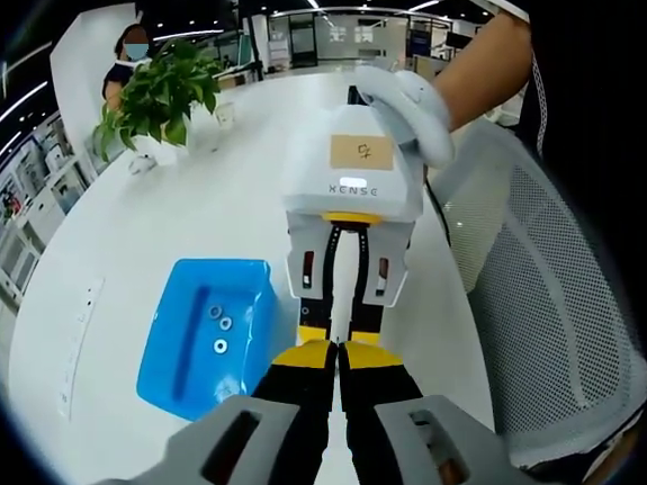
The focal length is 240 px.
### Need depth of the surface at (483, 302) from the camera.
0.267m

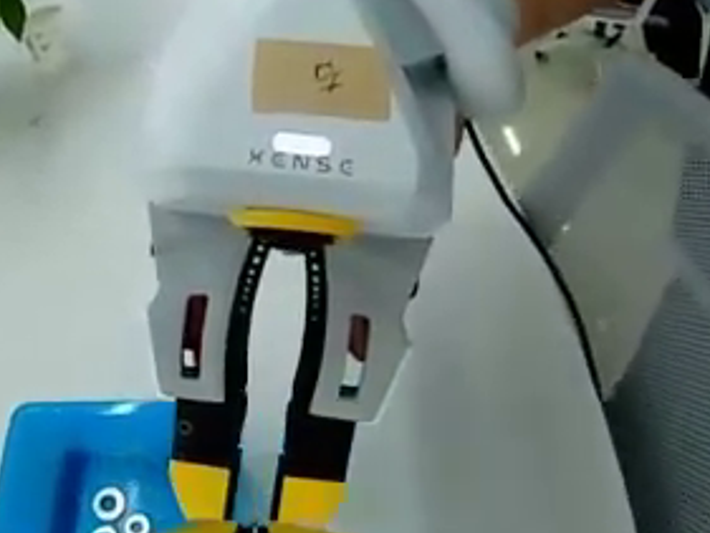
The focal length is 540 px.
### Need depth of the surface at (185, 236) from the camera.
0.153m

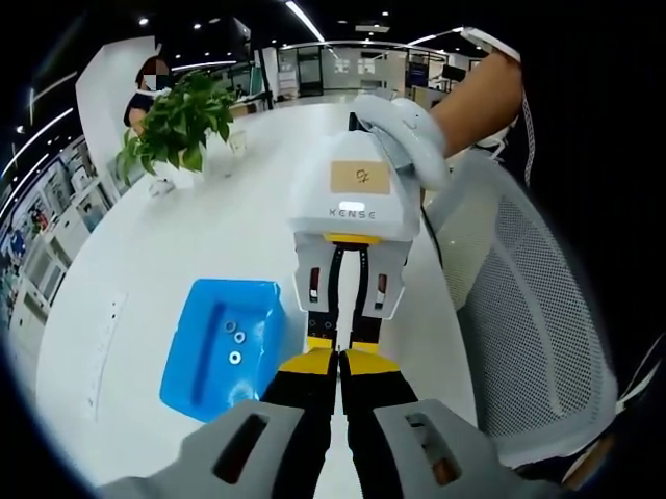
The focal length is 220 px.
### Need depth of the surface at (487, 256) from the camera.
0.280m

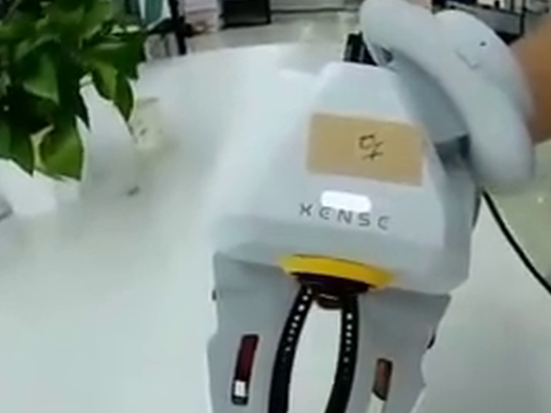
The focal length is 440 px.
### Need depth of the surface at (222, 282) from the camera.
0.158m

